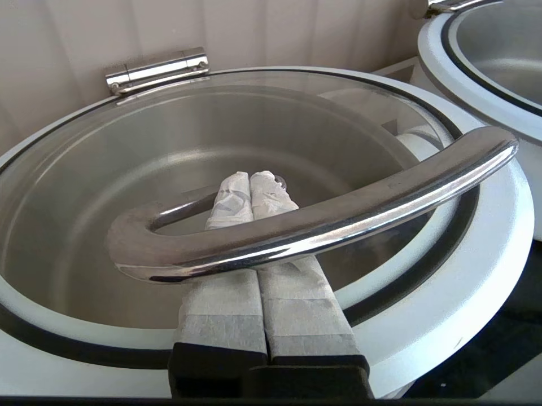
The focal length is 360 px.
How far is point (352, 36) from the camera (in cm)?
54.7
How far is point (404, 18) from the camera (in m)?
0.578
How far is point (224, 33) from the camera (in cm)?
43.8
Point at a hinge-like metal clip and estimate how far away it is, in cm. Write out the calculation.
Pixel: (138, 75)
Edge pixels: (107, 83), (207, 58)
Apparent span = √((207 - 107)² + (83 - 58)²) = 103 px
True span ≈ 11.9 cm
Depth = focal length · true span / apparent span = 360 · 11.9 / 103 = 41.6 cm
